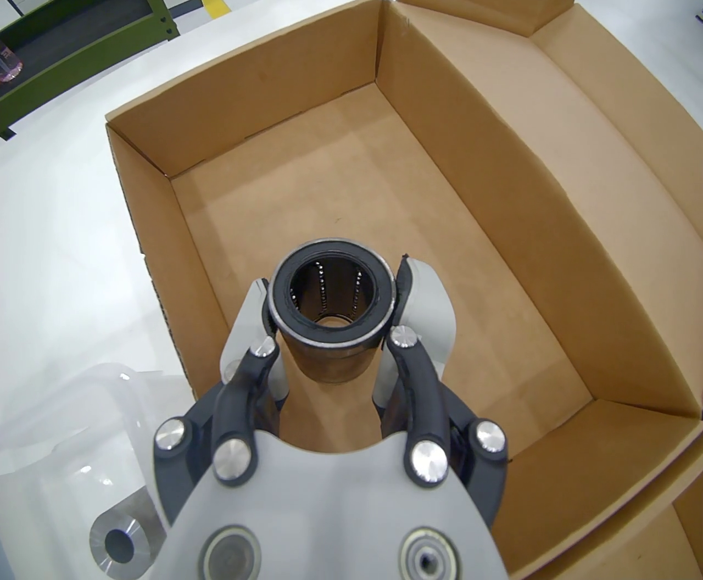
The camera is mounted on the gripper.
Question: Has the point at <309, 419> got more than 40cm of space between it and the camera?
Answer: nope

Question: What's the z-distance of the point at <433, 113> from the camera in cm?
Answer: 19cm

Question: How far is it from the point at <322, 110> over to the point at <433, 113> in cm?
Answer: 10cm

